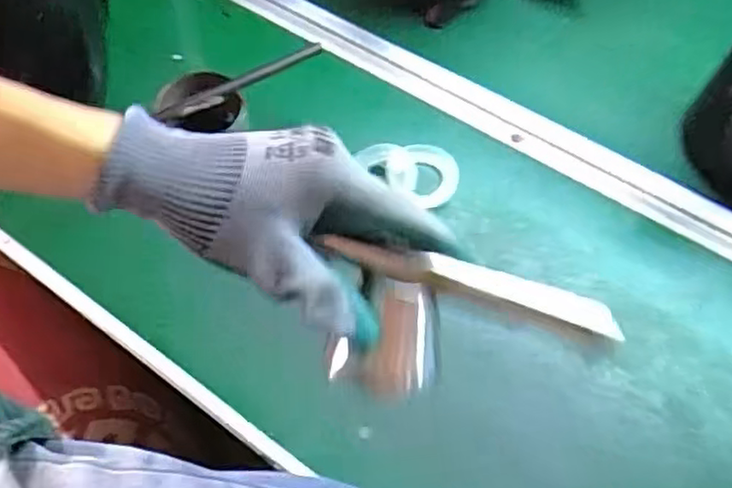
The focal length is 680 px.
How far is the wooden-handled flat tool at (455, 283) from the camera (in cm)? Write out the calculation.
Edges: (317, 237), (620, 326)
True span parallel to the image plane ≈ 15.3 cm
Span in the image = sqrt((620 - 317)^2 + (326 - 237)^2) = 316 px
Distance from the camera = focal length * true span / span in the image = 680 * 15.3 / 316 = 32.9 cm
